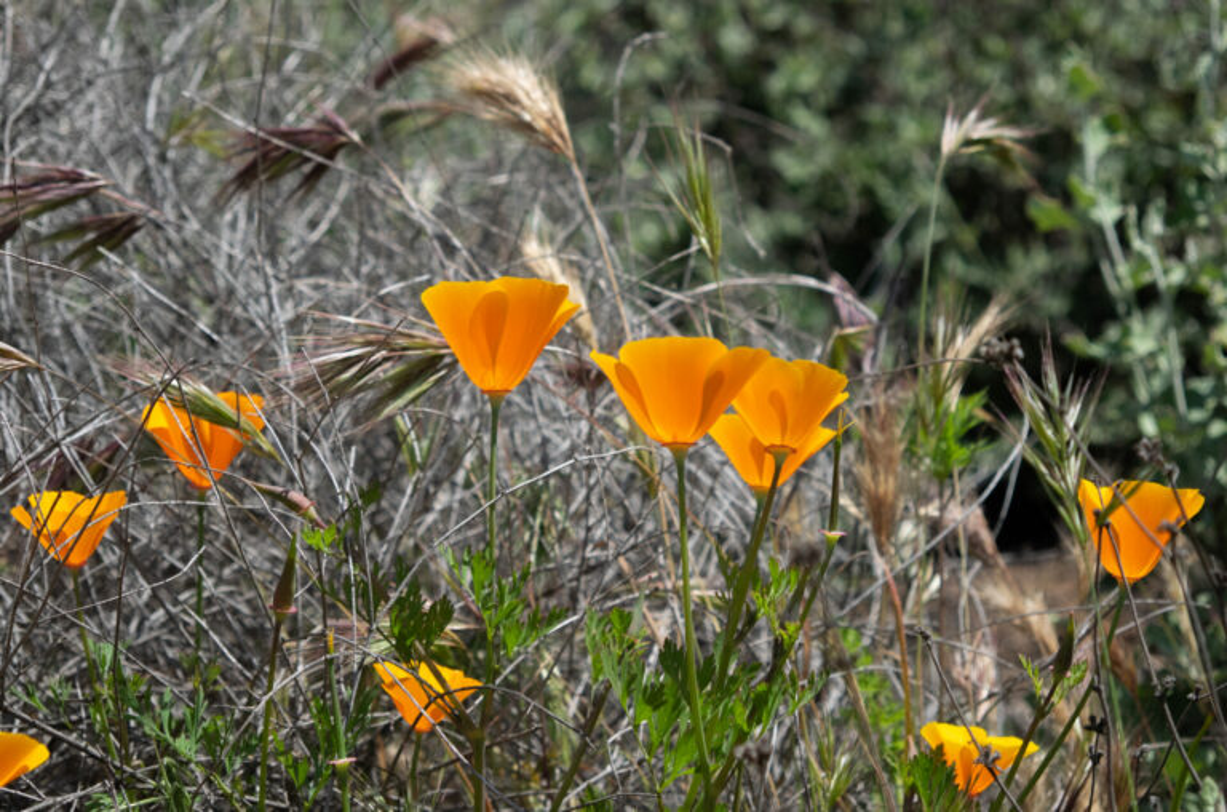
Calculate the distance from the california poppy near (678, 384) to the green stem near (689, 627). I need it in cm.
6.6cm
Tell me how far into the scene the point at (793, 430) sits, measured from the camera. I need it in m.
0.511m
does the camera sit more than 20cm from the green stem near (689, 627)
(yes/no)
yes
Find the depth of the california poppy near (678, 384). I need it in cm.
50.0cm
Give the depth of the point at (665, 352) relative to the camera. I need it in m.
0.499m
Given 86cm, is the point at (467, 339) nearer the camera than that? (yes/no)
yes
